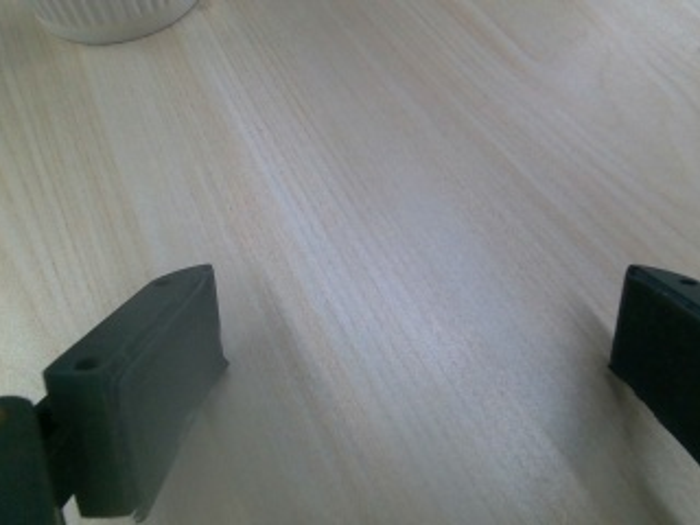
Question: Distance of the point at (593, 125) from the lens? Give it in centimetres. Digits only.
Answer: 13.0

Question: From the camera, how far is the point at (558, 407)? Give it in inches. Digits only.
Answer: 3.7

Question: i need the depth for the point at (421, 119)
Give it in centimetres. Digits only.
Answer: 13.4

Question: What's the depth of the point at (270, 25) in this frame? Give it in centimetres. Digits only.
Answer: 15.6

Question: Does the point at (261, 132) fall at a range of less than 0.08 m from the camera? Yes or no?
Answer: No.

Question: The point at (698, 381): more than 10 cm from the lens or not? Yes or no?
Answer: No.

